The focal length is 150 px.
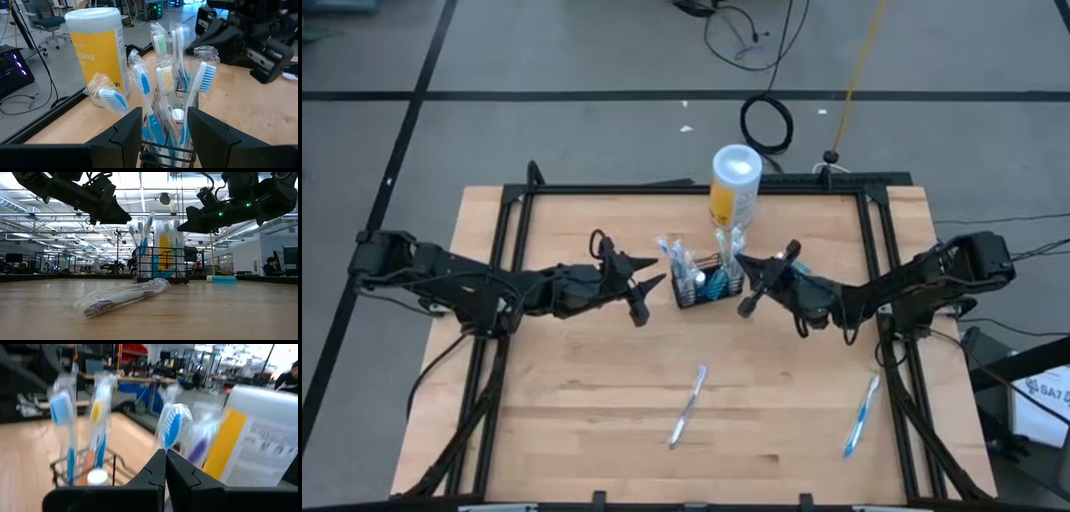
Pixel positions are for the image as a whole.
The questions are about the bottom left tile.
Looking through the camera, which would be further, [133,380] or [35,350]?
[133,380]

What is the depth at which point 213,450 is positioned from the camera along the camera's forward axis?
0.814ft

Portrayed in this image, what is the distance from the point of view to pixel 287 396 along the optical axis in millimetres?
182

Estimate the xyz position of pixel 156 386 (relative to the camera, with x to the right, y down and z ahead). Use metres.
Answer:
(0.146, -0.835, 3.024)

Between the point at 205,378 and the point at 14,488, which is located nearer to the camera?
the point at 14,488

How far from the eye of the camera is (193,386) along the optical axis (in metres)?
5.301

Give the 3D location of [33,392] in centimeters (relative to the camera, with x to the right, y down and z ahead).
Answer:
(-12.8, -4.0, 16.7)

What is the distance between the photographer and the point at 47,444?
15.25 inches

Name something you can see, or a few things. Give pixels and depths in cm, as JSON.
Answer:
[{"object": "basket", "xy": [83, 467], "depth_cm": 18.0}]

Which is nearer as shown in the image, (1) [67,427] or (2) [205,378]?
(1) [67,427]

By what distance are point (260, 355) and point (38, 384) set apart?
18.164 feet

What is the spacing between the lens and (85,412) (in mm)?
583

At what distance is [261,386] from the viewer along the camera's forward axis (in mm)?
2555

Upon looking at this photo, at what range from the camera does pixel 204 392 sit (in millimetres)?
5225

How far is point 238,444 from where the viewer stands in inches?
8.01

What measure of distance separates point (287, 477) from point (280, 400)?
229.8cm

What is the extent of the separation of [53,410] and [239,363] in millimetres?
5530

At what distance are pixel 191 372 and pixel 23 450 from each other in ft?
18.009
